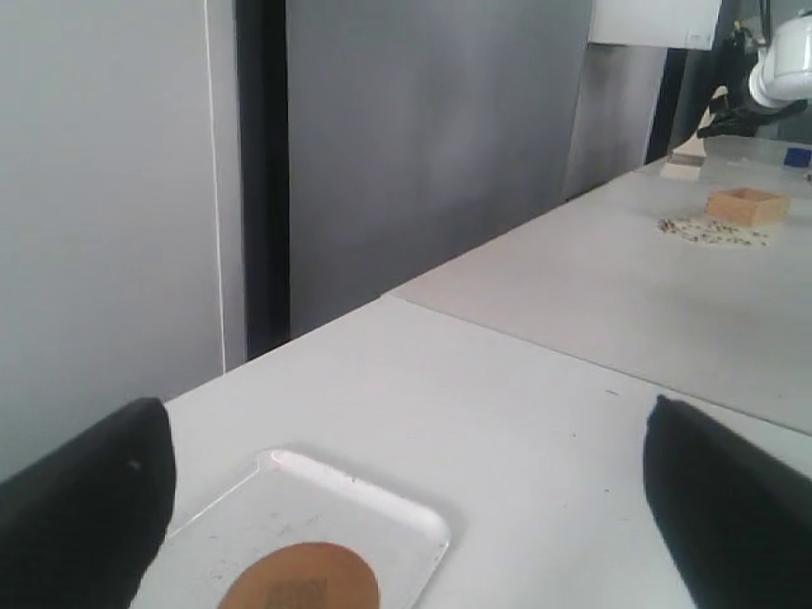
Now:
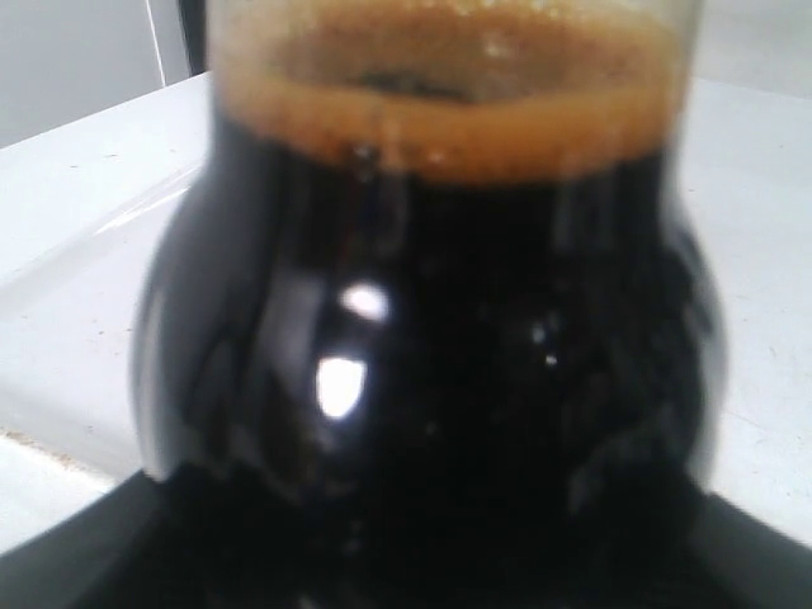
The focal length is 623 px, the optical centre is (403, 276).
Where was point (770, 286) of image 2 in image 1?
out of view
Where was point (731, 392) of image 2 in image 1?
out of view
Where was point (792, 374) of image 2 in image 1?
out of view
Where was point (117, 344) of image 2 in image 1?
out of view
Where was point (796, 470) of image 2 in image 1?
out of view
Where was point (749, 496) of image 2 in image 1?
out of view
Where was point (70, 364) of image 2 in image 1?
out of view
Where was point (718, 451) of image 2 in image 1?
out of view
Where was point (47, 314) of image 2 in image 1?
out of view
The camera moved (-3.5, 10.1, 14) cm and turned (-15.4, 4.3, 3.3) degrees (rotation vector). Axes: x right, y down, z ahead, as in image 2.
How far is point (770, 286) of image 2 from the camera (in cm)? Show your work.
Match in image 1: out of view, so can't triangulate
Estimated depth ≈ 34.4 cm
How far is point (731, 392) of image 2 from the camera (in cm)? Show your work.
Match in image 1: out of view, so can't triangulate
Estimated depth ≈ 28.1 cm
